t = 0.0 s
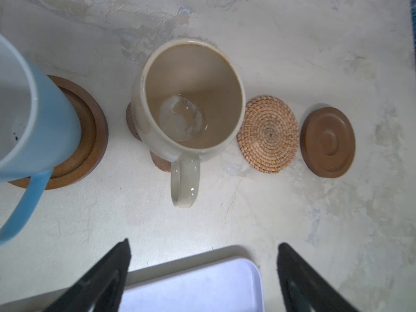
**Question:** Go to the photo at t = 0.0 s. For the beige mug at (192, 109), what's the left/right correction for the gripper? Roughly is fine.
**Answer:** 11 mm left

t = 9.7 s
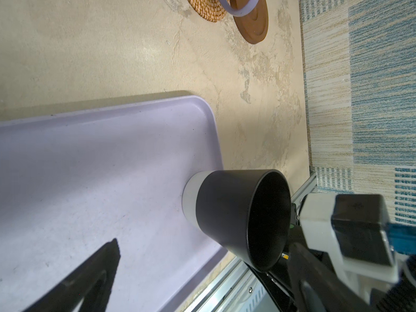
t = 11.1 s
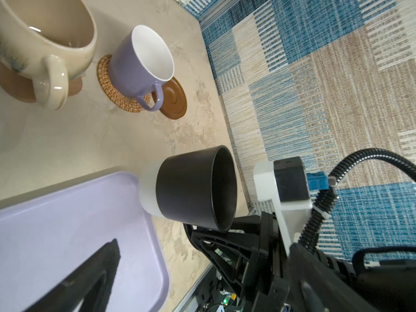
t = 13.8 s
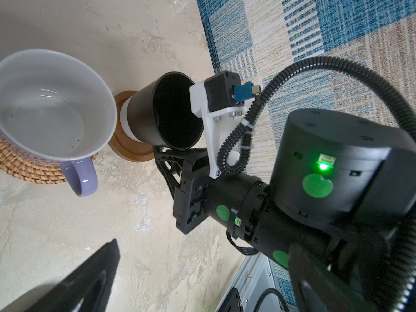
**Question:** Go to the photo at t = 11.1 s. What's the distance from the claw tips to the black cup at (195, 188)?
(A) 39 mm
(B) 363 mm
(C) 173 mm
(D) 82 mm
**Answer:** D

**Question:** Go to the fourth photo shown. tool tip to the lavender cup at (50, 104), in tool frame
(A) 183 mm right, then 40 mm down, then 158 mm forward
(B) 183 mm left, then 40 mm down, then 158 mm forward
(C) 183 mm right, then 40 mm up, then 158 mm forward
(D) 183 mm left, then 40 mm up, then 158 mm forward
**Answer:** D

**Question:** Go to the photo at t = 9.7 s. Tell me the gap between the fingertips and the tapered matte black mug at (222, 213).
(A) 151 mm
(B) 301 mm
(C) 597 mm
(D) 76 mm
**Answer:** D

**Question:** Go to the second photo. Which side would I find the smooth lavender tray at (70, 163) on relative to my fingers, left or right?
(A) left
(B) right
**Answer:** A

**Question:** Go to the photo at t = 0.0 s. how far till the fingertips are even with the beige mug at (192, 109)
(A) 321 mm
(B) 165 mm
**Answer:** B

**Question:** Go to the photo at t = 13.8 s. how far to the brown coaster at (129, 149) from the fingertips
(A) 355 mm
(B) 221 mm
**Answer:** B

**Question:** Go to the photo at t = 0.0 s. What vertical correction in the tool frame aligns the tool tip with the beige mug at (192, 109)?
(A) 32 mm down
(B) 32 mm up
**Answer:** B

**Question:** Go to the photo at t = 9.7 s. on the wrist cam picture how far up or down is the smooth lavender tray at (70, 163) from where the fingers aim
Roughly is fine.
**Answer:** 14 mm up

